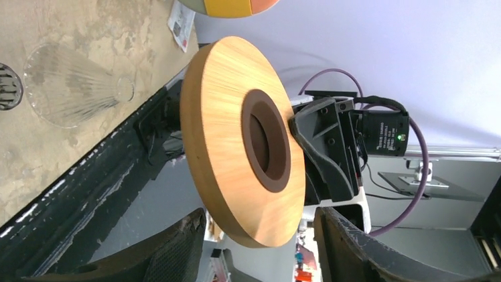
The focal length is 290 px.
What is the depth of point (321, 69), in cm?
76.4
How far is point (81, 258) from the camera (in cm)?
36.0
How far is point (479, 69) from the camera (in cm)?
70.9
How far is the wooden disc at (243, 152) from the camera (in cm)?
13.9
